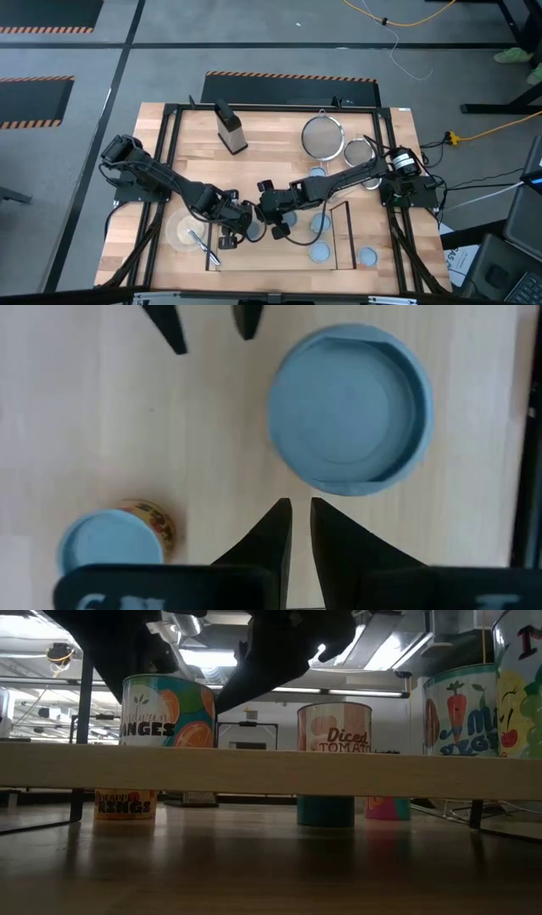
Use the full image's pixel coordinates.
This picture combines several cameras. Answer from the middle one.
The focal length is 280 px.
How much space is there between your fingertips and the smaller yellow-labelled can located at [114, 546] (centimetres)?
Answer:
about 14 centimetres
